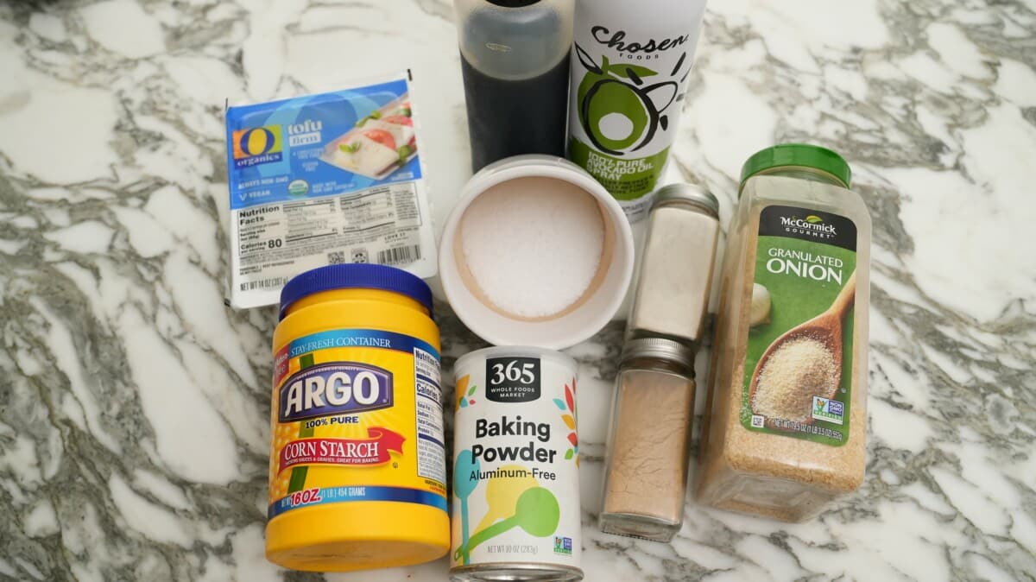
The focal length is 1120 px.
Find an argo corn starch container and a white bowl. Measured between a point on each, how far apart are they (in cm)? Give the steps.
Argo corn starch container: at (356, 424), depth ≈ 55.4 cm
White bowl: at (565, 318), depth ≈ 62.8 cm
Difference across the image ≈ 11.9 cm
Depth difference = 62.8 − 55.4 = 7.4 cm
Distance = √(difference across the image² + depth difference²) = √(11.9² + 7.4²) = 14.0 cm
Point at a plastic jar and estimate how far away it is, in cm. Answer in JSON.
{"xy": [789, 339], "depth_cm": 57.7}
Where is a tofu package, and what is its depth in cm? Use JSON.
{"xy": [325, 187], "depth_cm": 67.7}
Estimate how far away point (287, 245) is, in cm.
66.3
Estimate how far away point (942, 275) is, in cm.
68.9
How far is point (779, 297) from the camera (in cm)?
58.2
